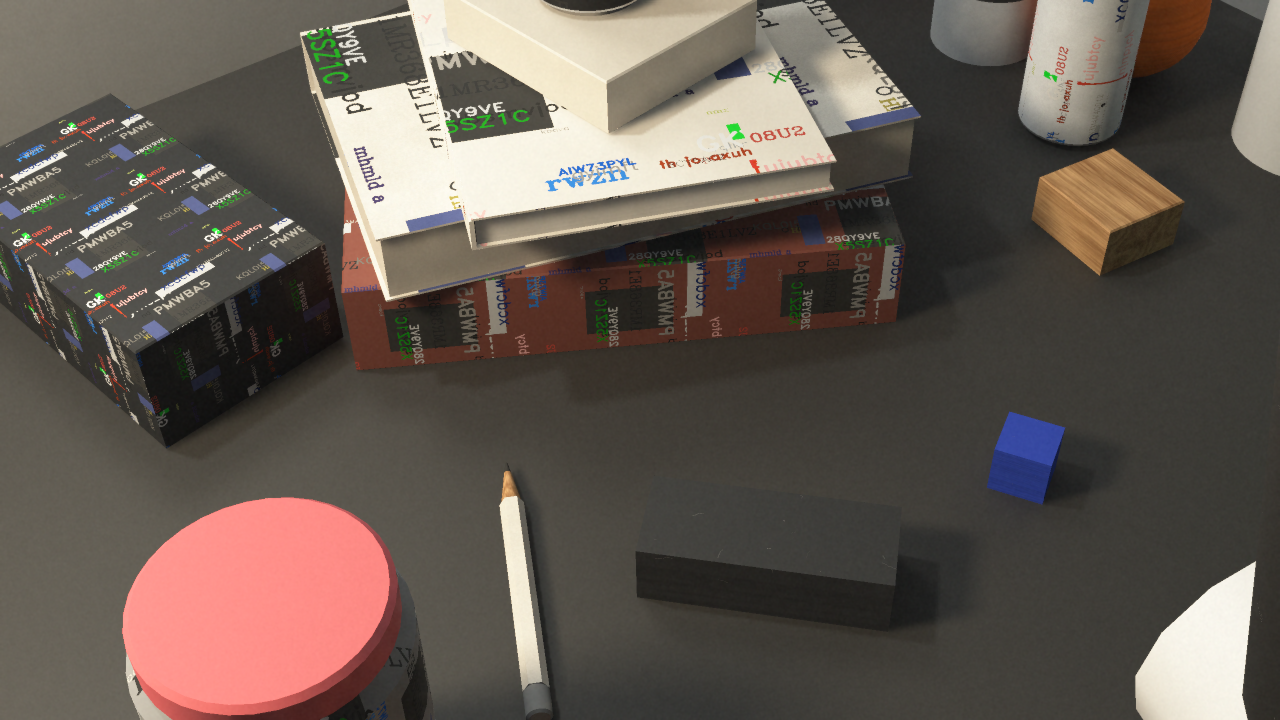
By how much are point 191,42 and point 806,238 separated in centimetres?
48.8

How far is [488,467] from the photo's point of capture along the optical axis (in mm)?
661

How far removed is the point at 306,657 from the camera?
43.6 cm

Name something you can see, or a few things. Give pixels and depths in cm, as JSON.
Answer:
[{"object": "pencil", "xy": [524, 603], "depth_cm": 59.8}]

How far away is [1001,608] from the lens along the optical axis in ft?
1.98

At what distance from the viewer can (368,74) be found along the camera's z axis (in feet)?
2.40

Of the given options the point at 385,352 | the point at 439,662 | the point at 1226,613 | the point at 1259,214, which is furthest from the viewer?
the point at 1259,214

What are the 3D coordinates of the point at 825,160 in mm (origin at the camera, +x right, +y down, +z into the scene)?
(77, -83, 651)

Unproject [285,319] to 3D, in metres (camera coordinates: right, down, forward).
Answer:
(-0.155, -0.018, 0.687)

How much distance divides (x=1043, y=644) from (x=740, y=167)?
0.22 metres

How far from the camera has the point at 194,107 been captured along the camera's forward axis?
858 mm

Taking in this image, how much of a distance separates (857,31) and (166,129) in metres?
0.39

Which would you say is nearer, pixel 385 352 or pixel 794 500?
pixel 794 500

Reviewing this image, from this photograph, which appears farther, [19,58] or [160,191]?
[19,58]

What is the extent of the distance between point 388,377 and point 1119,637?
32.8 centimetres

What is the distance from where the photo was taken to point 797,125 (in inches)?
26.34

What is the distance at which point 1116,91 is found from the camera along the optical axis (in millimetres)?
794

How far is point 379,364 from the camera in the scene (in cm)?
70.4
